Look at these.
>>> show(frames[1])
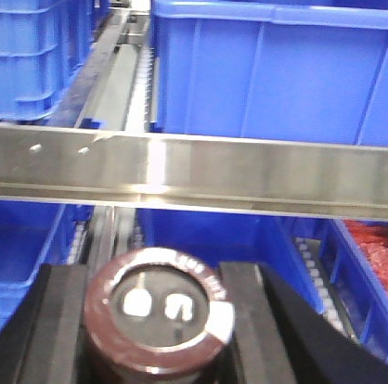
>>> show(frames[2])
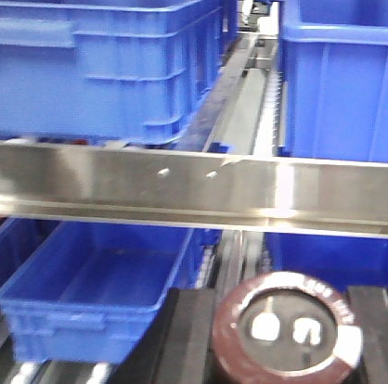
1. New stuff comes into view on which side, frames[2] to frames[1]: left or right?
right
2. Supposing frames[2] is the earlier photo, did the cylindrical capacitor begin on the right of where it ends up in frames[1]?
yes
